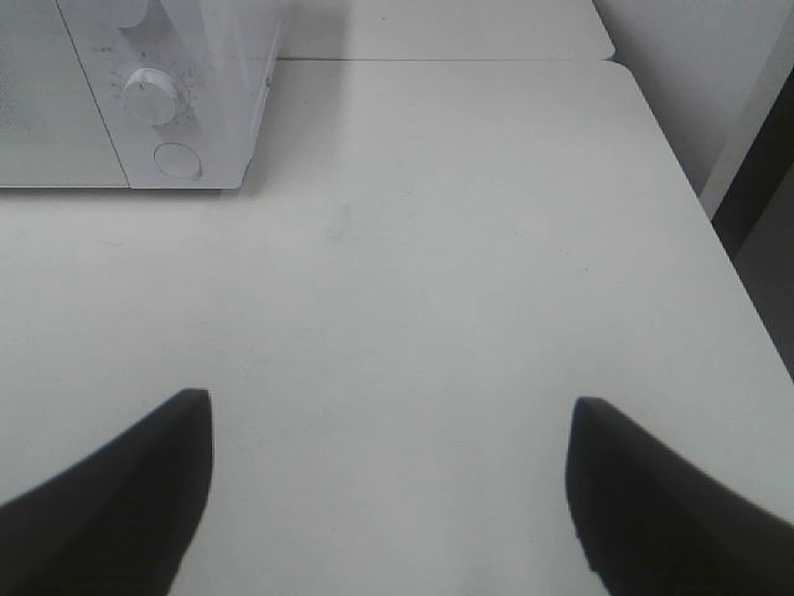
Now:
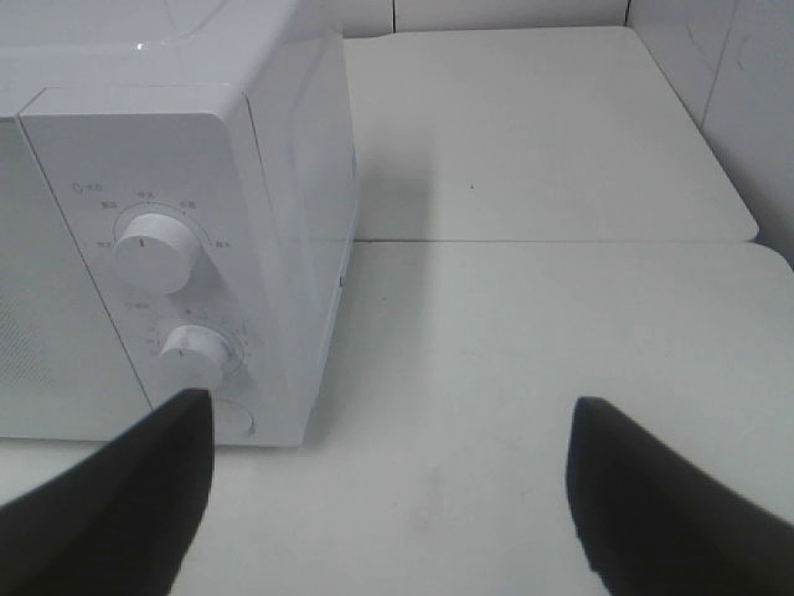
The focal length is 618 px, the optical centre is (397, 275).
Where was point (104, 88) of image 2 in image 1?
out of view
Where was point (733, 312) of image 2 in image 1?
[583, 106]
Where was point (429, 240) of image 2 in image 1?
[345, 59]
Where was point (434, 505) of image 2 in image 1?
[345, 227]
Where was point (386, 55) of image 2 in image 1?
out of view
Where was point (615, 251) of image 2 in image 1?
[499, 66]
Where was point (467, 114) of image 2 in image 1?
out of view
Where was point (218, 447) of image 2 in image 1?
[172, 198]
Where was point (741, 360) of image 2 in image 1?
[582, 136]
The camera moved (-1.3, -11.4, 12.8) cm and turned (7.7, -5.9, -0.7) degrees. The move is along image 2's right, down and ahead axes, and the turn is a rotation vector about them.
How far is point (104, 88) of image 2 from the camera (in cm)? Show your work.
Same point in image 1: out of view, so can't triangulate
Estimated depth ≈ 29.3 cm
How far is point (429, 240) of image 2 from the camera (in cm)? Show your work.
Same point in image 1: (345, 59)
Lens distortion: small
Corrected for the turn = (345, 59) rotated by (-7.7, 5.9, 0.7) degrees = (412, 149)
Parallax in y = 149 - 240 = -91 px
Pixels from centre = 149 - 275 = -126 px
Depth = (focal length · move down - pixels from centre · move ahead) / parallax = (618 · (-11.4) - (-126) · 12.8) / (-91) = (-7045.2 - (-1612.8)) / (-91) = -5432.4 / (-91) = 59.7 cm
